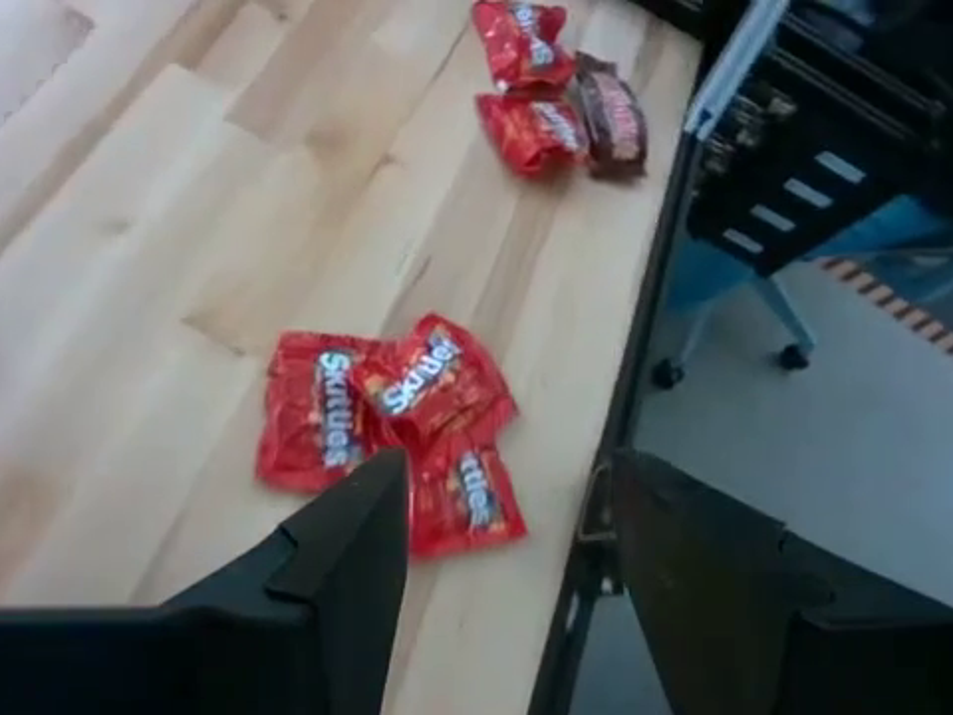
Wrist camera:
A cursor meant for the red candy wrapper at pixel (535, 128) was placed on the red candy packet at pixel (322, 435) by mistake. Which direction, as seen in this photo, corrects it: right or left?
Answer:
right
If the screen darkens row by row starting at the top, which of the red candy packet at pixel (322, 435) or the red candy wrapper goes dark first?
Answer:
the red candy wrapper
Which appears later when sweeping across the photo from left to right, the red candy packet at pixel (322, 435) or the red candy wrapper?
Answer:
the red candy wrapper
